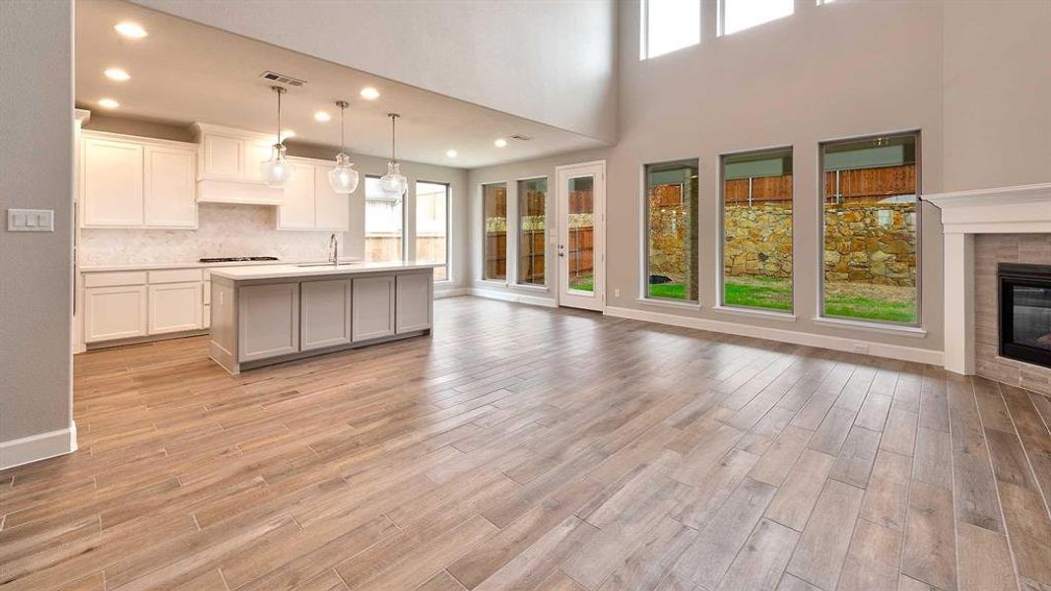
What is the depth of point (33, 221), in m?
2.453
